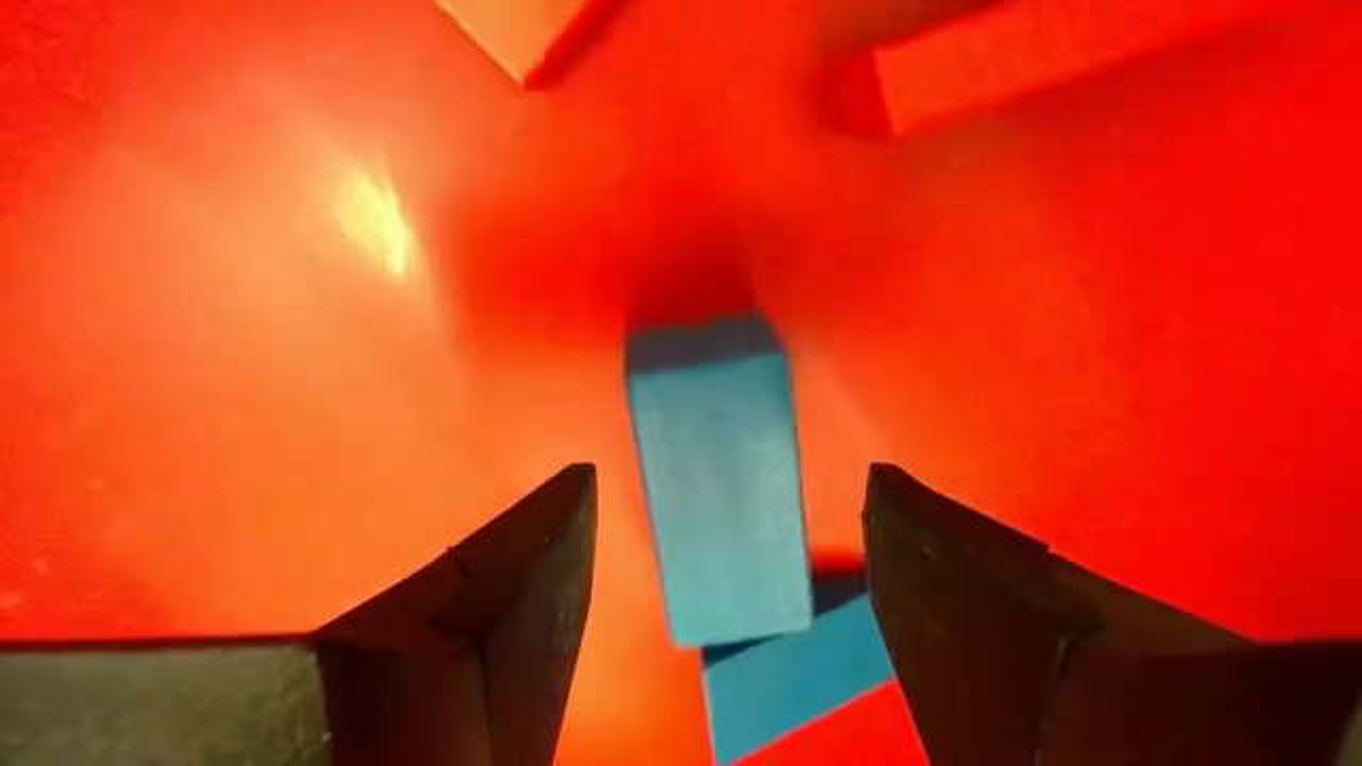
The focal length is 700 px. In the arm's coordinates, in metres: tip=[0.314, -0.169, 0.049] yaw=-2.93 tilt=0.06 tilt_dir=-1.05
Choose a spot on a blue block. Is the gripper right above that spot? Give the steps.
Blue block: pixel (716, 473)
Spot straight below the gripper: (734, 445)
Error right in the picture ≈ -0.003 m
Error up in the picture ≈ -0.006 m
Picture right, in the arm's axes = (cos(yaw), sin(yaw)) = (cos(-2.93), sin(-2.93)) = (-0.978, -0.210)
Picture up, in the arm's axes = (-sin(yaw), cos(yaw)) = (0.210, -0.978)
Move = error right × picture right + error up × picture up = -0.003 × (-0.978, -0.210) + (-0.006) × (0.210, -0.978) = (0.002, 0.006) m
New position = tip + move = (0.314, -0.169) + (0.002, 0.006) = (0.316, -0.163) m
Length of the move = √(0.002² + 0.006²) = 0.006 m
Lined up (within 0.02 m)? 0.006 < 0.02, so yes
